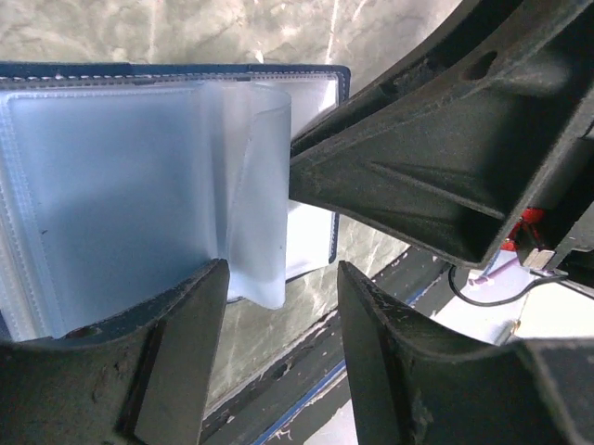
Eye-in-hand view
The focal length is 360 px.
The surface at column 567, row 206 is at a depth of 10.6cm.
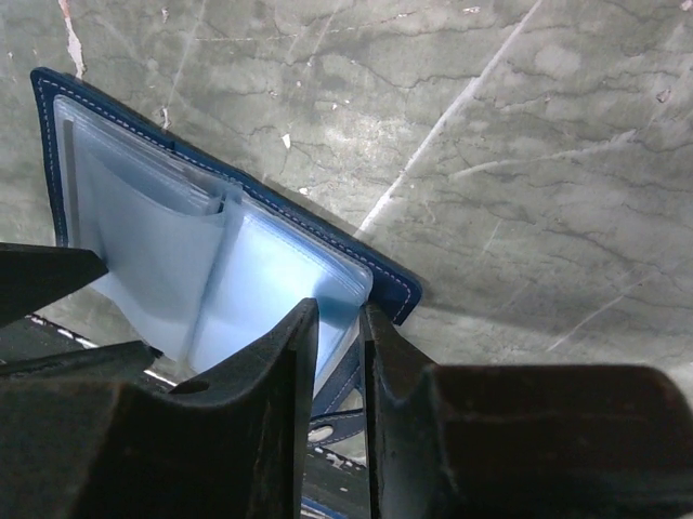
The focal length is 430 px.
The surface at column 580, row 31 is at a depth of 9.8cm.
